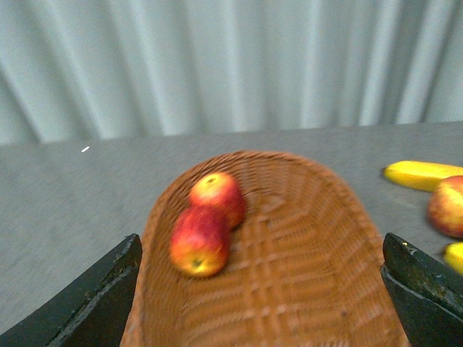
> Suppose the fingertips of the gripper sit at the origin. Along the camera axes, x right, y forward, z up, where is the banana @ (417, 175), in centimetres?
(24.9, 29.6, 2.5)
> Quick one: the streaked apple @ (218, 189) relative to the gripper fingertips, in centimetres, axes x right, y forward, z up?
(-2.4, 23.7, 0.7)
